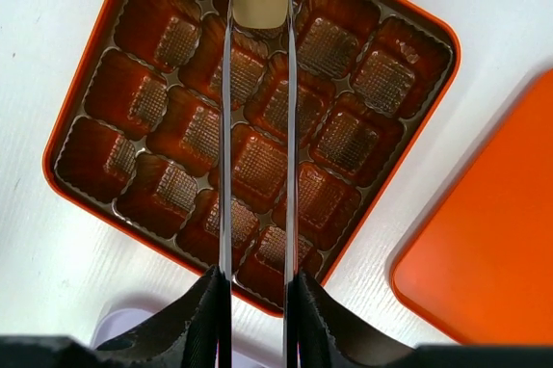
Prompt: Does the orange gridded box at pixel (x=132, y=154) lie on the left-hand or right-hand side of the gripper?
Response: Left

Prompt: Does the lid at pixel (x=483, y=272) lie on the left-hand or right-hand side of the gripper?
Response: Right

Prompt: If the hand keeps moving straight where it points, how far until the fingertips are level with the orange gridded box at pixel (x=132, y=154)? A rough figure will do.
Response: 13 cm

